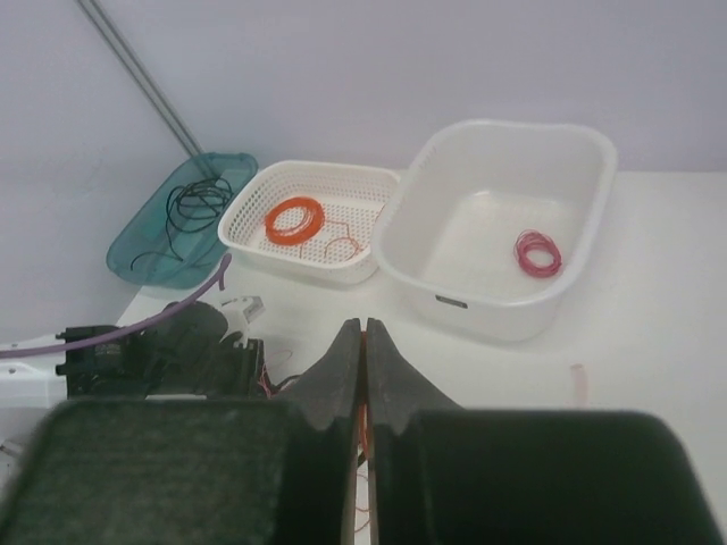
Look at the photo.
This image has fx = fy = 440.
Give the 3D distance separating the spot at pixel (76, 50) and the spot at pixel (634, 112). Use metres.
approx. 1.007 m
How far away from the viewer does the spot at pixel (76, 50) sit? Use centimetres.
approx. 84.8 cm
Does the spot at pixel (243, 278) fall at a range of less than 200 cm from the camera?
yep
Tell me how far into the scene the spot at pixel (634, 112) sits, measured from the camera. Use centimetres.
approx. 68.3 cm
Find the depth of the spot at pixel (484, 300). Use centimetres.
approx. 54.1 cm
